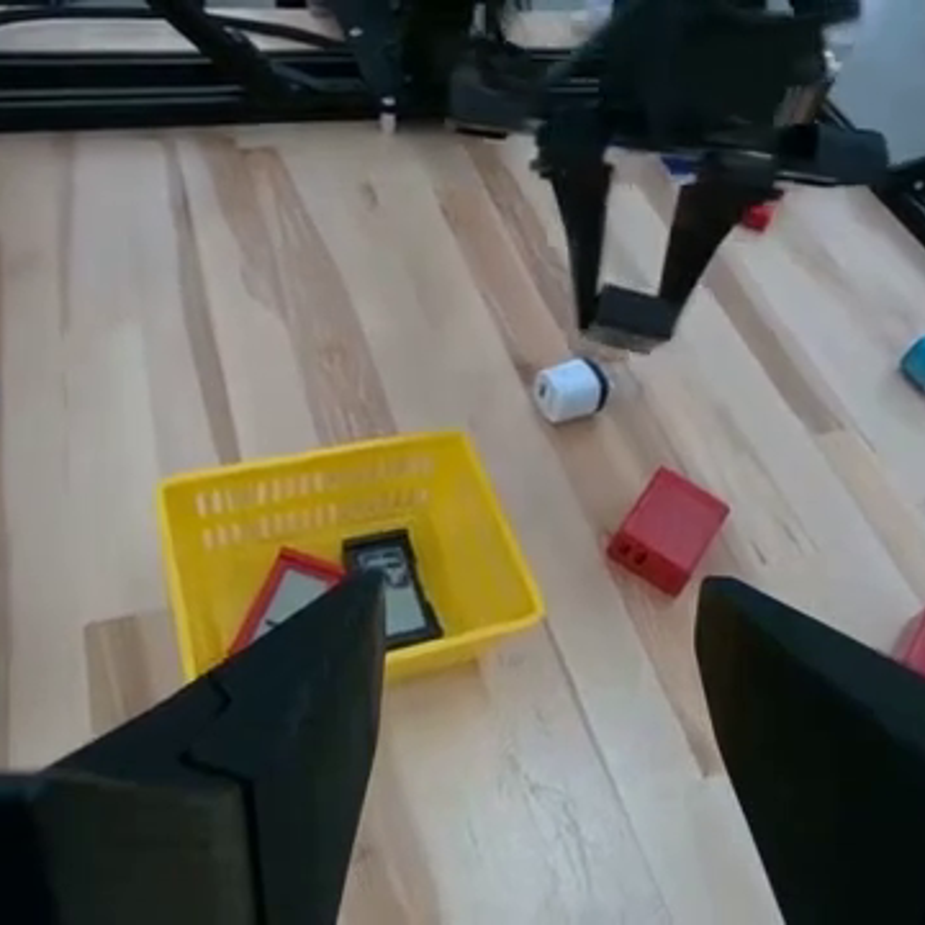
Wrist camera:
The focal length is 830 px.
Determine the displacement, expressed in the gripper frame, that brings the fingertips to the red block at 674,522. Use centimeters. right: 9.9 centimeters, down: 12.8 centimeters and forward: 31.2 centimeters
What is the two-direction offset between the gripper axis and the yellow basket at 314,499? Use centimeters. left: 8.9 centimeters and down: 10.6 centimeters
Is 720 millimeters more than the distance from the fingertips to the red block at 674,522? yes
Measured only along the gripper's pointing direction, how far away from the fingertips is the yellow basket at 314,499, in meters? roughly 0.291 meters
